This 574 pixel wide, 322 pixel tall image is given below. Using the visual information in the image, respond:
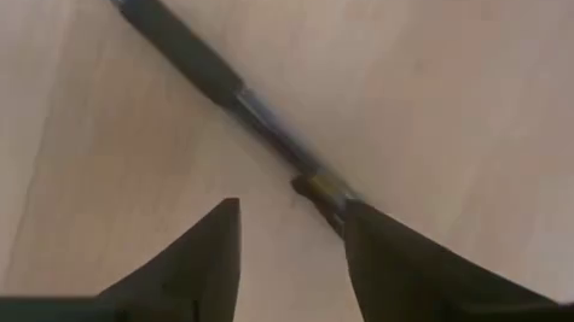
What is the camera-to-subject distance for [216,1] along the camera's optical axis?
0.116 metres

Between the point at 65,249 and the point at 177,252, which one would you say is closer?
the point at 177,252

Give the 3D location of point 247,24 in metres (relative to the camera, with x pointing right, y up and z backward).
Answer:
(-0.013, 0.042, -0.119)

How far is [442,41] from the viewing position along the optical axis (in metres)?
0.131

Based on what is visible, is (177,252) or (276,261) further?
(276,261)

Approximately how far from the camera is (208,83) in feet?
0.394

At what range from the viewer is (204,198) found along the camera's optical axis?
0.129 m

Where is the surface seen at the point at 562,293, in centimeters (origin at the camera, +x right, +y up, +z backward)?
(10.6, -5.2, -16.2)

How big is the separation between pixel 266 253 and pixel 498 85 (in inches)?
3.83

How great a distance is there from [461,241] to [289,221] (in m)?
0.065

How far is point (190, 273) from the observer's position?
0.064 meters

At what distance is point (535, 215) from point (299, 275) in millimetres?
90

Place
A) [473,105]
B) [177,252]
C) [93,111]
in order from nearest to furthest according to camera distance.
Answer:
[177,252]
[93,111]
[473,105]

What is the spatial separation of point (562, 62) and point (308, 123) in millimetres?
89

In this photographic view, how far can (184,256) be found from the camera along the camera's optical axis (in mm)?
69

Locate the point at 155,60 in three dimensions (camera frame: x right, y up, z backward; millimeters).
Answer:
(-41, 31, -117)

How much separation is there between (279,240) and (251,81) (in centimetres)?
5.5

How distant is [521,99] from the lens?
0.141 m

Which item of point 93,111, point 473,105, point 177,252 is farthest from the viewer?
point 473,105

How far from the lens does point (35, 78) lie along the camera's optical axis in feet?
0.366

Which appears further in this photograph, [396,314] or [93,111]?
[93,111]

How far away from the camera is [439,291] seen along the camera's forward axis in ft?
0.217
